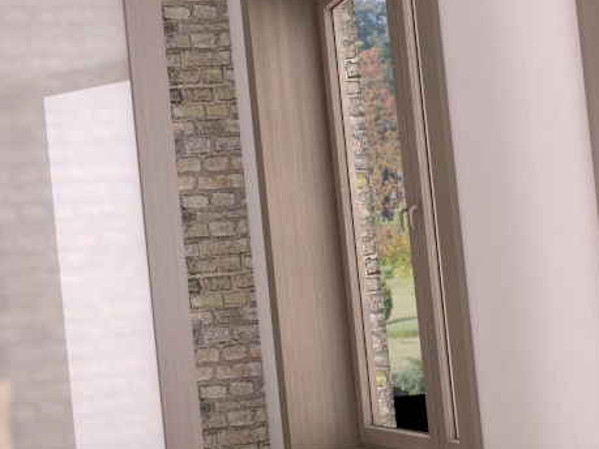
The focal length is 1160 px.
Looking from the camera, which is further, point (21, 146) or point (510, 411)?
point (510, 411)

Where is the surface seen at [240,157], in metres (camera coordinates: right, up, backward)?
(-0.31, 0.36, -6.16)

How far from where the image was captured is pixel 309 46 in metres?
5.88

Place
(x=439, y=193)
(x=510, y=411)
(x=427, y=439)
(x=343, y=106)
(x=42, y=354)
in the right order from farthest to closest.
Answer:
(x=343, y=106)
(x=427, y=439)
(x=439, y=193)
(x=510, y=411)
(x=42, y=354)

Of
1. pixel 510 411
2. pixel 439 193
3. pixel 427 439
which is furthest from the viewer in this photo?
pixel 427 439

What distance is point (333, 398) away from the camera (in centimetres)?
573

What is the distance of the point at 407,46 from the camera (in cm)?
494

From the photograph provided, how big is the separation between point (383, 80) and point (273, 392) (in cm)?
174

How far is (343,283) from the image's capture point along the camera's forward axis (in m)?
5.82

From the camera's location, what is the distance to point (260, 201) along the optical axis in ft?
19.1

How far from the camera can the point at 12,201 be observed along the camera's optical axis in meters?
2.97

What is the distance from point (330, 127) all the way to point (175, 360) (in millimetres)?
2921

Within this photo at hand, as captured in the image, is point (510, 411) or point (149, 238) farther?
point (510, 411)

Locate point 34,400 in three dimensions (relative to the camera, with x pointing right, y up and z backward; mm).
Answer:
(-684, -453, -2930)

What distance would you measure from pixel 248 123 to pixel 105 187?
301 centimetres

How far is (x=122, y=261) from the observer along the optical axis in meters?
3.04

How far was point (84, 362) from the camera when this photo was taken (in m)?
2.98

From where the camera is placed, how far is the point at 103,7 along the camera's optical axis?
3.10 meters

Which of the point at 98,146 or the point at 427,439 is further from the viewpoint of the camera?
the point at 427,439

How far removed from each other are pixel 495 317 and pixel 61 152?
59.5 inches

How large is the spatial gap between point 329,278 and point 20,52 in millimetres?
3003

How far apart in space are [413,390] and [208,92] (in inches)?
79.0

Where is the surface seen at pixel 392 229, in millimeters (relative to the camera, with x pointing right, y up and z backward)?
(412, -23, -5242)
